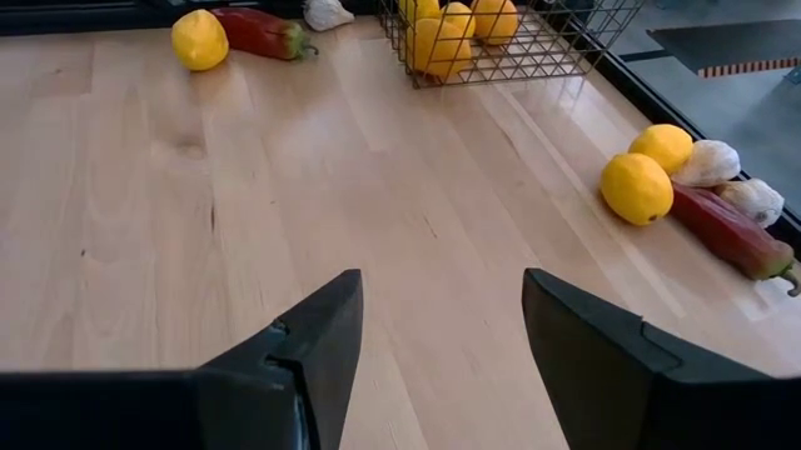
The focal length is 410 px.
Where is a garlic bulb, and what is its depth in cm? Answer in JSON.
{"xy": [749, 195], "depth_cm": 35.8}
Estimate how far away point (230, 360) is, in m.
0.06
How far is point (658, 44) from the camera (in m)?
2.49
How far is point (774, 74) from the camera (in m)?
2.44
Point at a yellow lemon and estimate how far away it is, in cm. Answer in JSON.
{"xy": [198, 33], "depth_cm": 39.5}
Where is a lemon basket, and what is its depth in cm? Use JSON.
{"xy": [479, 49], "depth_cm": 51.1}
